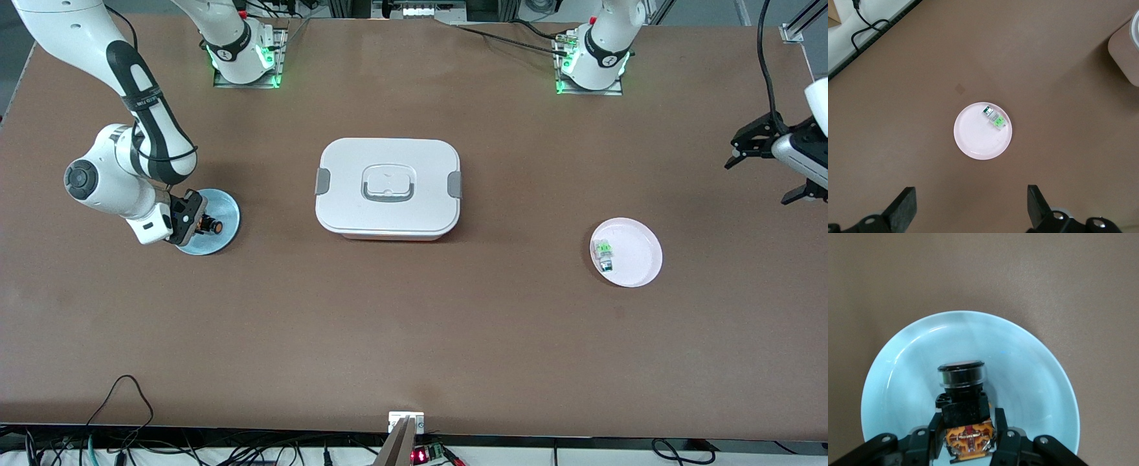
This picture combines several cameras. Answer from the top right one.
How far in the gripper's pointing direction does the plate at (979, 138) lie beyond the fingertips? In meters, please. 0.445
